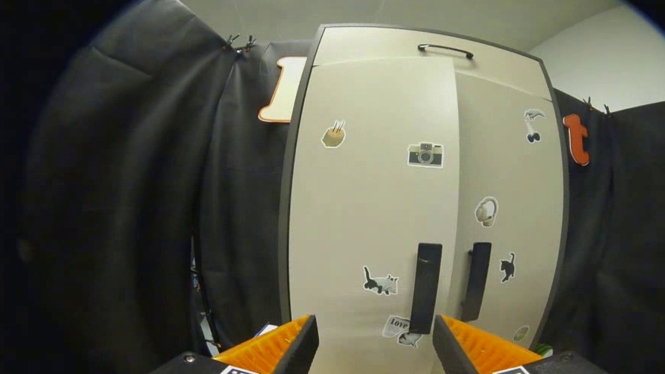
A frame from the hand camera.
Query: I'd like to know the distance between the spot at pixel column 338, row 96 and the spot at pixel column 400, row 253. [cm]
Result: About 29.1 cm, straight-line.
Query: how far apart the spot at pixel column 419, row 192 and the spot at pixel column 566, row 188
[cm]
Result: They're about 29.7 cm apart.
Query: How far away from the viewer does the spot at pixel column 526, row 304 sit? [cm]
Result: Roughly 26.9 cm from the viewpoint.
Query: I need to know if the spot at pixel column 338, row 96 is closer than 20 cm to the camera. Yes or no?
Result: no
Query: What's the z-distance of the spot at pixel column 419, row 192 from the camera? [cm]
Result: Looks like 31.9 cm.
